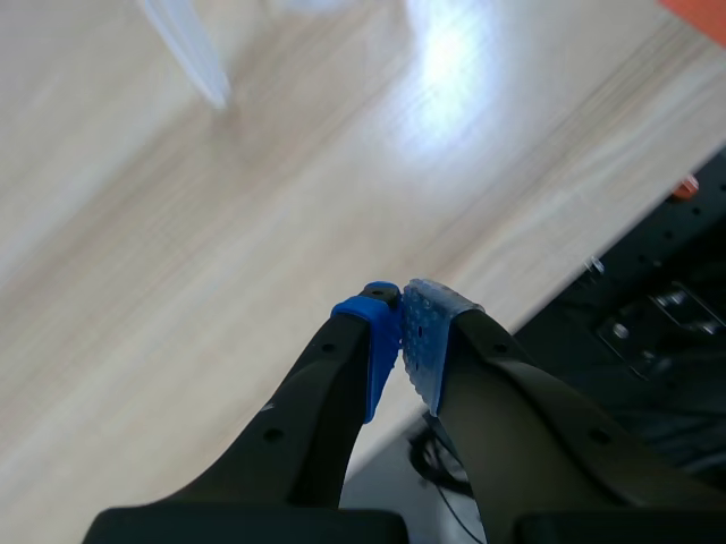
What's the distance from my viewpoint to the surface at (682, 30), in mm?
Close to 194 mm.
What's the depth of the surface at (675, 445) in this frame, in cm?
34.2 cm or so.
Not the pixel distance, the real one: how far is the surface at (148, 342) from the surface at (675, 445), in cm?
It comes to 38.3 cm.
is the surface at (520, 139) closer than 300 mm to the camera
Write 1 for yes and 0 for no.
1
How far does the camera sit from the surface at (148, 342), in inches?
Close to 9.1 in.
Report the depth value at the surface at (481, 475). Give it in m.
That's 0.089 m.
